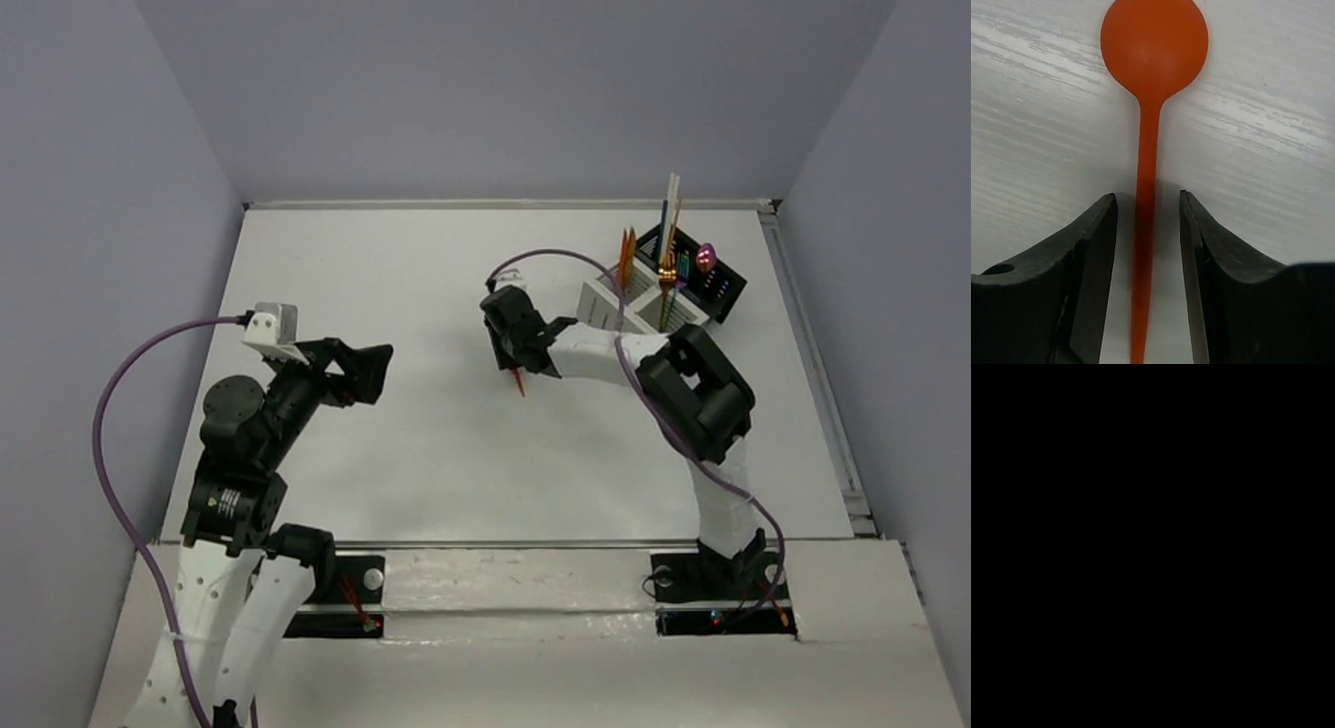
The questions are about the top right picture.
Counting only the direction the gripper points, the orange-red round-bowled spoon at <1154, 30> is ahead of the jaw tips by 35 millimetres.
